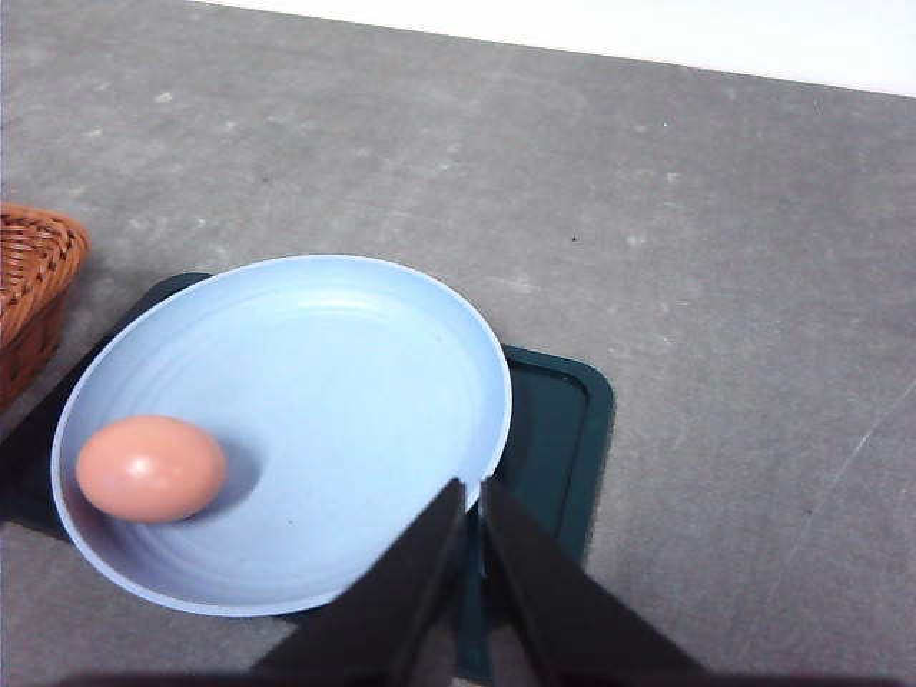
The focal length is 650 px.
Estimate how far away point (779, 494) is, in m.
0.299
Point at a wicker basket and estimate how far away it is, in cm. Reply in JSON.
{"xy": [43, 244], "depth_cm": 33.4}
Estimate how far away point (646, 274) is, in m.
0.404
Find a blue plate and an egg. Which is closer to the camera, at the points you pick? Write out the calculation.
Blue plate: at (345, 378), depth: about 32.7 cm
Egg: at (150, 468), depth: about 25.0 cm
Compare the depths: 25.0 < 32.7
Closer: egg
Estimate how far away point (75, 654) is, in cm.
24.6
